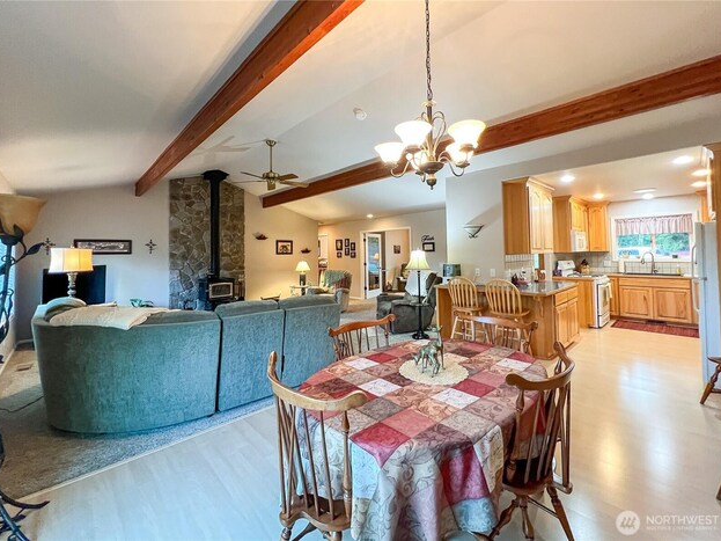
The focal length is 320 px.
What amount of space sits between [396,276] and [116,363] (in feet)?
28.2

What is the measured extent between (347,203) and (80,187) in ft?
16.6

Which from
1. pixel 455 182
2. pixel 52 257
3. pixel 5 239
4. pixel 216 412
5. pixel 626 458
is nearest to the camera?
pixel 5 239

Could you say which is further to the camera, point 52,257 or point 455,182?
point 455,182

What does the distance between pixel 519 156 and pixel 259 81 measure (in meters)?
3.23

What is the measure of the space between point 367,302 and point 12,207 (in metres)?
7.66

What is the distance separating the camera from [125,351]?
7.70ft

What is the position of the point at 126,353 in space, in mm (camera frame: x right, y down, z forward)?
(-1718, 612, 2352)

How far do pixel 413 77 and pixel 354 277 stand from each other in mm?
7308

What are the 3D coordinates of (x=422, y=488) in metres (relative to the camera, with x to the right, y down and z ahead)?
(0.20, 0.70, 1.02)

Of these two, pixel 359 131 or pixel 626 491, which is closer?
pixel 626 491

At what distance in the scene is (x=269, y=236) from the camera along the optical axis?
8.44m

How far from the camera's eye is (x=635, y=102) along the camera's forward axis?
8.62 ft

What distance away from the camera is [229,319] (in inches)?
107

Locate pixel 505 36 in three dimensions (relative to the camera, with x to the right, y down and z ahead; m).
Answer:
(1.02, -1.65, 2.24)

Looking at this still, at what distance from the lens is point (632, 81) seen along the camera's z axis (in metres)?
2.61

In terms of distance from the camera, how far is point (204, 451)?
2228 millimetres

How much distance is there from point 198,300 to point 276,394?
21.5 feet

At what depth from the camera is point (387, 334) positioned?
7.92 feet

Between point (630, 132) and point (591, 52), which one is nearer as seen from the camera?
point (591, 52)

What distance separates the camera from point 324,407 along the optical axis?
1026 millimetres

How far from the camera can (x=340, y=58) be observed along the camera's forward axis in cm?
239

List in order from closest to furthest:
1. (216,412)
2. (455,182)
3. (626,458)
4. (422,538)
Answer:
(422,538), (626,458), (216,412), (455,182)
